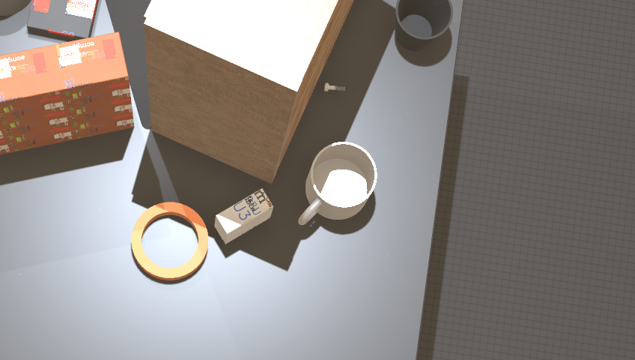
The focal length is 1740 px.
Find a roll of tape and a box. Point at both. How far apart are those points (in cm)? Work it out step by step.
Roll of tape: pixel (169, 211), depth ≈ 233.8 cm
Box: pixel (243, 216), depth ≈ 227.9 cm
Offset in the image plane ≈ 10.2 cm
Depth offset = 233.8 - 227.9 = 5.9 cm
Straight-line distance = √(offset in the image plane² + depth offset²) = √(10.2² + 5.9²) = 11.8 cm
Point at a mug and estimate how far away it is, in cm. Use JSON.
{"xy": [339, 181], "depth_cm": 238.5}
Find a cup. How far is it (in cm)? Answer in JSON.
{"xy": [421, 22], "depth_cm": 243.7}
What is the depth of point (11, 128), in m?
2.228
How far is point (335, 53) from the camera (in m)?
2.423
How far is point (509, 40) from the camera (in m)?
3.310
